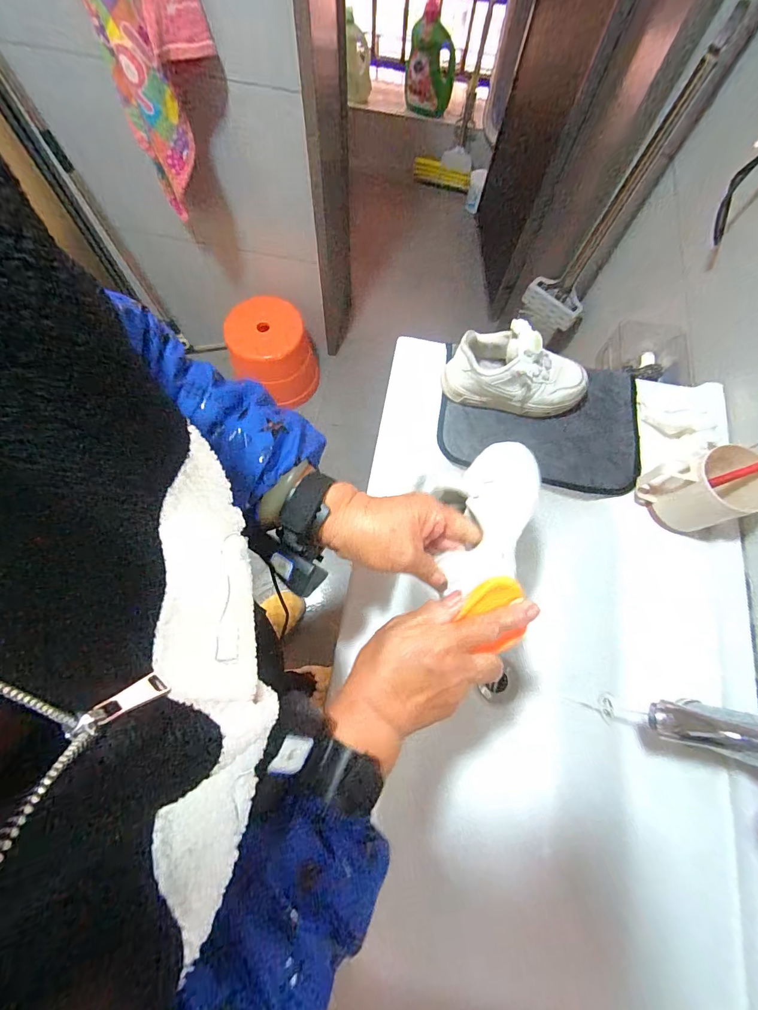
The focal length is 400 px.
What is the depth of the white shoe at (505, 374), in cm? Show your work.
Edge pixels: (445, 365), (587, 392)
True span parallel to the image plane ≈ 19.1 cm
Span in the image = √((587 − 445)² + (392 − 365)²) = 145 px
Distance from the camera = focal length × true span ÷ span in the image = 400 × 19.1 ÷ 145 = 52.7 cm
